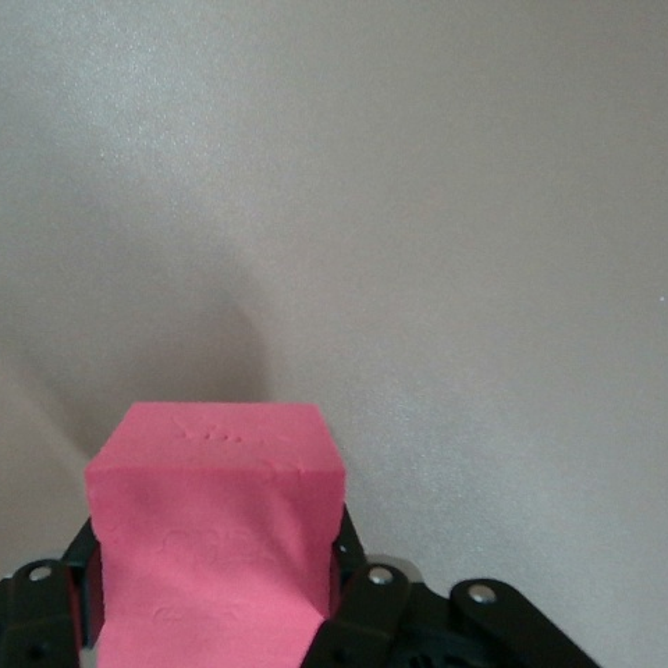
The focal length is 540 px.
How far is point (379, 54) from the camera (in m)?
0.200
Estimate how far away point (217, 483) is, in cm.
12.4
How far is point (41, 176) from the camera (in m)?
0.204
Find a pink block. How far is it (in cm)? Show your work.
Position in the image: (216, 500)
Endpoints: (96, 535), (336, 535)
Span in pixels = 336 − 96 = 240 px
Real span ≈ 5.8 cm
Depth = focal length × real span ÷ span in pixels = 540 × 5.8 ÷ 240 = 13.1 cm
